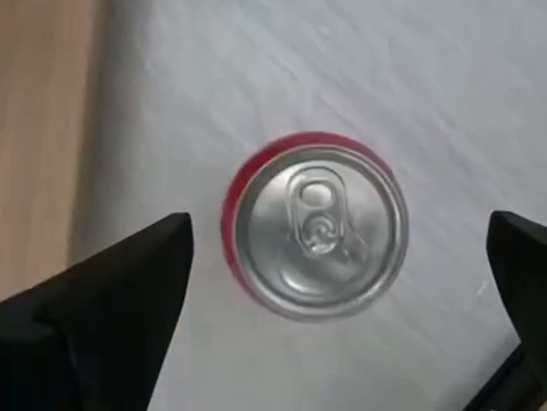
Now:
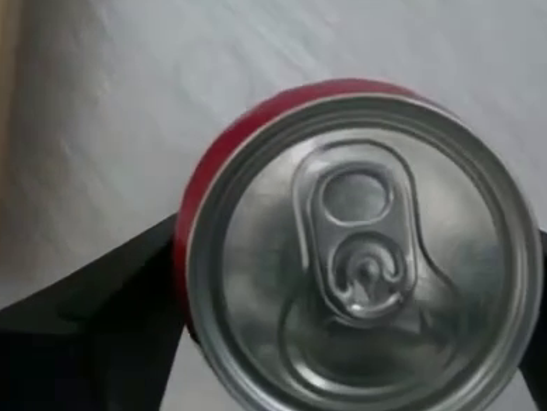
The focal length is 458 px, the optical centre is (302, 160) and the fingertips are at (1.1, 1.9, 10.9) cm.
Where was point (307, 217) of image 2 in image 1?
[291, 205]
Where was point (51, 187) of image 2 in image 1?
[113, 194]
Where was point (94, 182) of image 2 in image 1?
[144, 189]
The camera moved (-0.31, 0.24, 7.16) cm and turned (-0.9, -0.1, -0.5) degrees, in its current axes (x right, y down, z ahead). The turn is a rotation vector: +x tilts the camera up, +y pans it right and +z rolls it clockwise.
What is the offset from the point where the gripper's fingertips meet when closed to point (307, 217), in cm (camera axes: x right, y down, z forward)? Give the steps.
In image 1: (291, 205)
Lens distortion: small
Corrected for the turn = (291, 205) rotated by (0.9, 0.1, 0.5) degrees = (291, 198)
Parallax in y = 198 - 217 = -19 px
Pixels from centre = 198 - 160 = 38 px
Depth = (focal length × move down - pixels from centre × move ahead) / parallax = (458 × 0.24 - 38 × 7.16) / (-19) = (109.92 - 272.08) / (-19) = -162.16 / (-19) = 8.5 cm
Right of the camera = (x - centre x) × depth / focal length = (307 - 302) × 8.5 / 458 = 0.1 cm
Down from the camera = (y - centre y) × depth / focal length = (217 - 160) × 8.5 / 458 = 1.1 cm
Offset = (right, down, depth) - fingertips = (0.1, 1.1, 8.5) - (1.1, 1.9, 10.9) = (-1.0, -0.8, -2.4) cm
Between the fingers? maybe
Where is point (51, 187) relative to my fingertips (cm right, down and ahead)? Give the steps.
In image 1: (113, 194)
Lens distortion: small
Corrected for the turn = (113, 194) rotated by (0.9, 0.1, 0.5) degrees = (114, 185)
Parallax in x = 114 - 51 = 63 px
Pixels from centre = 114 - 302 = -188 px
Depth = (focal length × move right - pixels from centre × move ahead) / parallax = (458 × (-0.31) - (-188) × 7.16) / 63 = (-141.98 - (-1346.08)) / 63 = 1204.1 / 63 = 19.1 cm
Right of the camera = (x - centre x) × depth / focal length = (51 - 302) × 19.1 / 458 = -10.5 cm
Down from the camera = (y - centre y) × depth / focal length = (187 - 160) × 19.1 / 458 = 1.1 cm
Offset = (right, down, depth) - fingertips = (-10.5, 1.1, 19.1) - (1.1, 1.9, 10.9) = (-11.6, -0.8, 8.2) cm
Between the fingers? no
